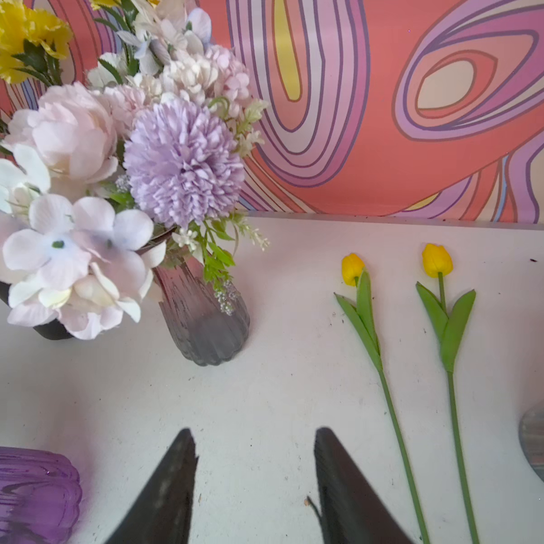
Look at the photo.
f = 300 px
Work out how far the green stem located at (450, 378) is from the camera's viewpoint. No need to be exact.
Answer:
13 inches
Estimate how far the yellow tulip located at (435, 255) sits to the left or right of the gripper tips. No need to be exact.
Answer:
Right: 10 inches
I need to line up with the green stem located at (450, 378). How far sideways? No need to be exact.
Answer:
Right: 9 inches
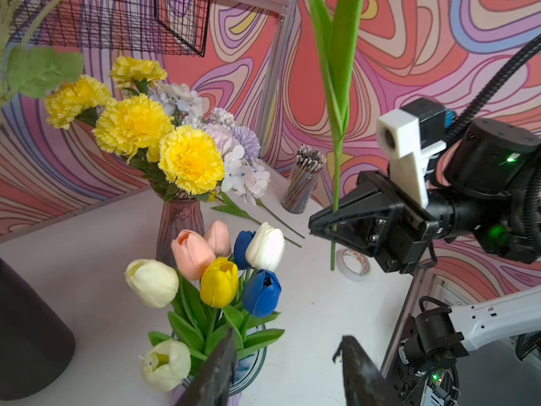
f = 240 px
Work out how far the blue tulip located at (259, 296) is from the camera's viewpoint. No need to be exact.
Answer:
8 inches
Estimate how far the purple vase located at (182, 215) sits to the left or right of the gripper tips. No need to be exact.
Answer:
Left: 7 inches
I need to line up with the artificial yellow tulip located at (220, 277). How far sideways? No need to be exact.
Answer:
Left: 2 inches
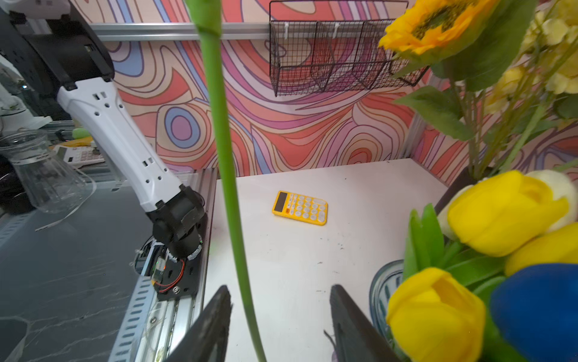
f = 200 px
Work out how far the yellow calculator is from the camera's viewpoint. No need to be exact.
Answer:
21 inches
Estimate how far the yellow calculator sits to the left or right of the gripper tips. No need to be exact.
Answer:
Right: 2 inches
